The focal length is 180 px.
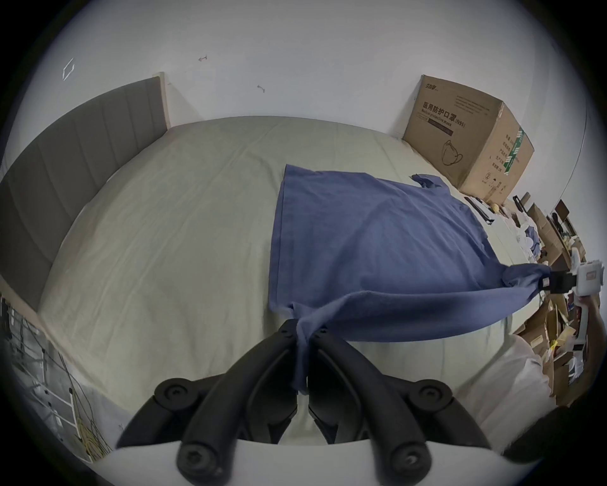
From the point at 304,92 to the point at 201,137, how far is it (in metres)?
0.60

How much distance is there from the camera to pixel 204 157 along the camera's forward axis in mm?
452

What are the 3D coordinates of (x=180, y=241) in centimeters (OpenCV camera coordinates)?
(-20.8, -0.3, 25.7)

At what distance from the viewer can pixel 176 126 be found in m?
0.75

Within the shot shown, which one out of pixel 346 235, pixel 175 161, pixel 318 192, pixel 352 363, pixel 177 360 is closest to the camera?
pixel 352 363

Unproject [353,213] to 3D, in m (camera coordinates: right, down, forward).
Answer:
(0.094, -0.057, 0.331)

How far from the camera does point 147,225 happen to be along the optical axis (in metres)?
0.27

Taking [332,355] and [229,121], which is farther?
[229,121]

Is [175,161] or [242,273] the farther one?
[175,161]

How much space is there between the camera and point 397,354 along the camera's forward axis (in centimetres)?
18.8

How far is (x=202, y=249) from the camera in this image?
0.838ft

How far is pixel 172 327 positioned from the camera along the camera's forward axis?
0.17 meters

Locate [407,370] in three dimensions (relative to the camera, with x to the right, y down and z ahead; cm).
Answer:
(13.8, 16.8, 17.3)

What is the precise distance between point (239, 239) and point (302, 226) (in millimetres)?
106

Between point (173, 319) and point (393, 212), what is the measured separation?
0.44m

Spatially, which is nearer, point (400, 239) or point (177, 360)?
point (177, 360)

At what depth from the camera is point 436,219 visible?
371mm

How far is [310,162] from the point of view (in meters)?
0.47

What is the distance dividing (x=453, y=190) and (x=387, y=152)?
1.094 feet

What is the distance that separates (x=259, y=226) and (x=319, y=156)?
332 millimetres

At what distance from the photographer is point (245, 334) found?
0.19 metres

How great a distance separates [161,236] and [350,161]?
0.53 metres

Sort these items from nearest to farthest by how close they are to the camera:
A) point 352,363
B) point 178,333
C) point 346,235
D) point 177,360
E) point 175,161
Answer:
point 352,363, point 177,360, point 178,333, point 346,235, point 175,161
